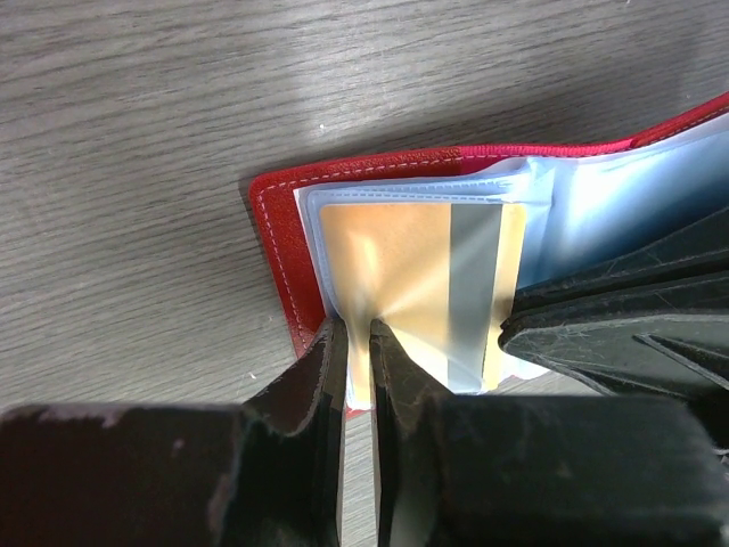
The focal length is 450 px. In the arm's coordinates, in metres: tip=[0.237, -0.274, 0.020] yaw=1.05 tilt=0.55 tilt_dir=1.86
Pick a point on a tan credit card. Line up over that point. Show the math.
Tan credit card: pixel (431, 268)
Going straight down, the gripper lands at: (346, 318)
Error right in the picture ≈ 0.024 m
Error up in the picture ≈ 0.021 m
Picture right, in the arm's axes = (cos(yaw), sin(yaw)) = (cos(1.05), sin(1.05)) = (0.498, 0.867)
Picture up, in the arm's axes = (-sin(yaw), cos(yaw)) = (-0.867, 0.498)
Move = error right * picture right + error up * picture up = 0.024 * (0.498, 0.867) + 0.021 * (-0.867, 0.498) = (-0.006, 0.031) m
New position = tip + move = (0.237, -0.274) + (-0.006, 0.031) = (0.231, -0.243) m
Length of the move = sqrt((-0.006)^2 + 0.031^2) = 0.032 m
Lined up before moving (within 0.02 m)? 0.032 >= 0.02, so no
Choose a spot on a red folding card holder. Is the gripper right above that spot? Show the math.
Red folding card holder: pixel (271, 190)
Going straight down, the gripper lands at: (346, 318)
Error right in the picture ≈ -0.022 m
Error up in the picture ≈ 0.048 m
Picture right, in the arm's axes = (cos(yaw), sin(yaw)) = (cos(1.05), sin(1.05)) = (0.498, 0.867)
Picture up, in the arm's axes = (-sin(yaw), cos(yaw)) = (-0.867, 0.498)
Move = error right * picture right + error up * picture up = -0.022 * (0.498, 0.867) + 0.048 * (-0.867, 0.498) = (-0.053, 0.005) m
New position = tip + move = (0.237, -0.274) + (-0.053, 0.005) = (0.184, -0.269) m
Length of the move = sqrt((-0.053)^2 + 0.005^2) = 0.053 m
Lined up (within 0.02 m)? 0.053 >= 0.02, so no
